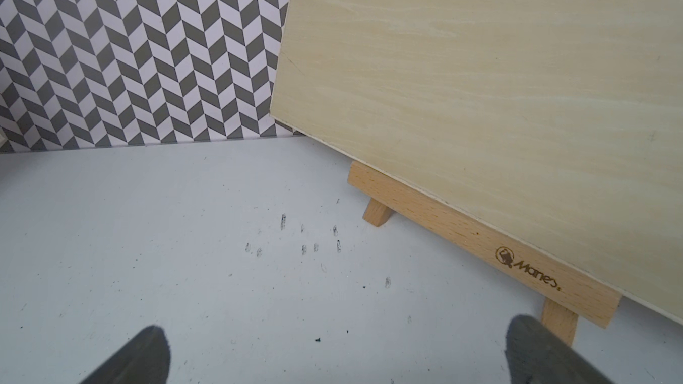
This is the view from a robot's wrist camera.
For alignment with the small wooden easel near x=577, y=296, is a rightward move of the end effector required? Reply YES or NO. Answer: YES
How much do I need to move up or down, in my own frame, to center the gripper on the board near x=527, y=49, in centimetres? Answer: 4.4 cm up
After going 38 cm forward, am I still short of the board near x=527, y=49? Reply YES or NO. Answer: NO
Estimate how much forward motion is left before the fingertips come level with the small wooden easel near x=577, y=296. (Unit: centimetres) Answer: approx. 8.2 cm
The board near x=527, y=49, left of the hand or right of it? Answer: right
